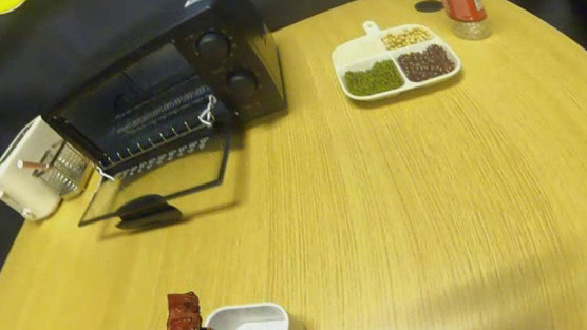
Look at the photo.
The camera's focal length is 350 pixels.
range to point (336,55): 0.456 m.
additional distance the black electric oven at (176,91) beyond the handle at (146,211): 0.155 m.
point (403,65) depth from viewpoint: 0.383 m.
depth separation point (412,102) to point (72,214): 0.160 m.
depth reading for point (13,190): 0.492 m.
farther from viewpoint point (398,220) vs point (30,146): Point (30,146).
